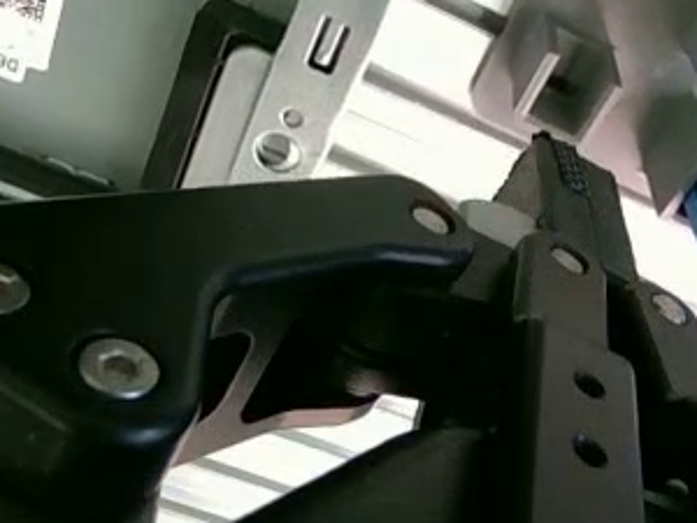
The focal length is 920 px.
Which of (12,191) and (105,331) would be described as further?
(12,191)

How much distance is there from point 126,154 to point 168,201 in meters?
0.120

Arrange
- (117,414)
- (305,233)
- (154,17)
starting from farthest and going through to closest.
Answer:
(154,17) > (305,233) > (117,414)

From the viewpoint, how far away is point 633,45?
338 mm

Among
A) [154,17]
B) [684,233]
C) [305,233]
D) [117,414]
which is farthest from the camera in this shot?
[684,233]

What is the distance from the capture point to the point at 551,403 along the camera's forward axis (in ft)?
0.292

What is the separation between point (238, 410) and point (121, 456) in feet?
0.094

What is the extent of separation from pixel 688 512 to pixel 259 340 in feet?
0.162

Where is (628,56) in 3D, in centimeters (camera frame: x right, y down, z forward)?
(10.7, -7.9, 34.1)

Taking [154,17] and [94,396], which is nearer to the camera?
[94,396]

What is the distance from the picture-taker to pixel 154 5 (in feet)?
0.647

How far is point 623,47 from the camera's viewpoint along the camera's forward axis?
34.0 centimetres

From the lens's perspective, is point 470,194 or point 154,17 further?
point 470,194

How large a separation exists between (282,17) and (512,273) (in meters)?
0.097

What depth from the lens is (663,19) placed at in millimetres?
331

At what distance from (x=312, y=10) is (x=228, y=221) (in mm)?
89

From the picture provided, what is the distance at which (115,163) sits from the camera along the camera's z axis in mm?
219

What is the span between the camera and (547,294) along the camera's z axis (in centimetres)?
11.1

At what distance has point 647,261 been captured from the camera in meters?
0.397

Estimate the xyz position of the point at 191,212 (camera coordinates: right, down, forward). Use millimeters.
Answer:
(-16, -5, 102)

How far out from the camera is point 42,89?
0.211 meters

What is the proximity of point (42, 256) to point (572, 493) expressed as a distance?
5.2 centimetres

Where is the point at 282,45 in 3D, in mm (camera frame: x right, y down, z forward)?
(-12, -42, 185)
